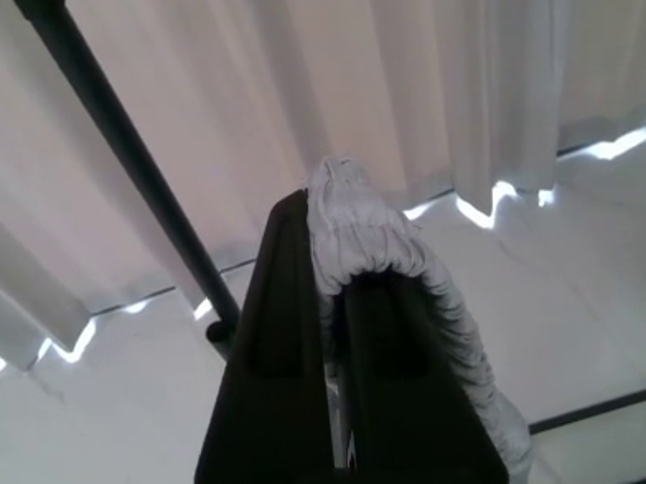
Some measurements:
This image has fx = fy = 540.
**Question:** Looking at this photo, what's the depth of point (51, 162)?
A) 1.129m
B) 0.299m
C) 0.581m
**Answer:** A) 1.129m

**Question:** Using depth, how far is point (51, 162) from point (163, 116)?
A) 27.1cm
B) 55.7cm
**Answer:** A) 27.1cm

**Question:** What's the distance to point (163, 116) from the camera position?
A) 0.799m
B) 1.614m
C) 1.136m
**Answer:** C) 1.136m

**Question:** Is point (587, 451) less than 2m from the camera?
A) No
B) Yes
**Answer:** B) Yes

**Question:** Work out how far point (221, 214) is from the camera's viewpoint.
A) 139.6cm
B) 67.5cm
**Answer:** A) 139.6cm

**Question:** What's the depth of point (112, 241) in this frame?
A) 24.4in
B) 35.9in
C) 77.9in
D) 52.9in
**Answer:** D) 52.9in

